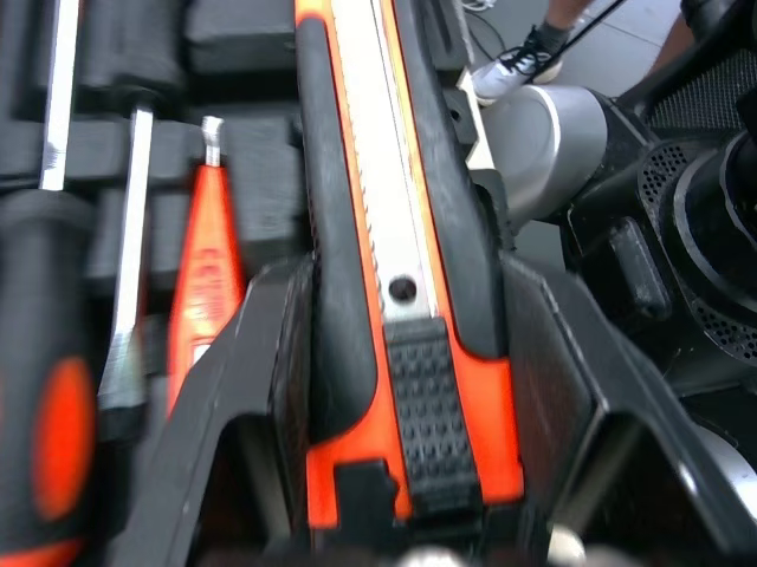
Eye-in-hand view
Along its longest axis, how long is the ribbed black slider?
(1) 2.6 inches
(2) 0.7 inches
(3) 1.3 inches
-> 3
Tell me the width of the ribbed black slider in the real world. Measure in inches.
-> 0.5 inches
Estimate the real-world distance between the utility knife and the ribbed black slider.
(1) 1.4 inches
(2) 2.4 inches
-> 1
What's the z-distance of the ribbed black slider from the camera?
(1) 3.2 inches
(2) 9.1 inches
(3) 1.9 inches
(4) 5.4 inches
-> 1
